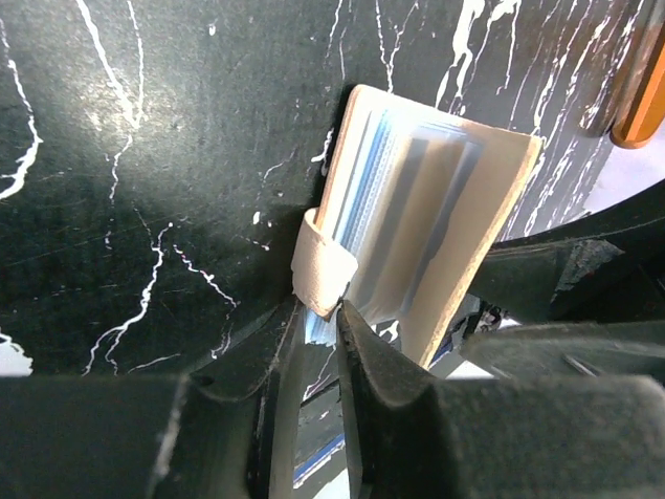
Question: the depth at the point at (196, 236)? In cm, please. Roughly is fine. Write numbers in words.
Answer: Eleven centimetres.

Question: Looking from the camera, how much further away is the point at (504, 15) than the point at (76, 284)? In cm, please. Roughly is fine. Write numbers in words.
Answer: Nine centimetres.

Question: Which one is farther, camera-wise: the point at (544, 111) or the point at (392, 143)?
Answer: The point at (544, 111).

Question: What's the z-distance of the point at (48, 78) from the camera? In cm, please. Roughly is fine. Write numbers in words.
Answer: Seven centimetres.

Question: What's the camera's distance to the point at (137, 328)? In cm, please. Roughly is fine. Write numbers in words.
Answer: Eleven centimetres.

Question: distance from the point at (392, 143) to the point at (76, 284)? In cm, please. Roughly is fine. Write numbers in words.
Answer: Eleven centimetres.

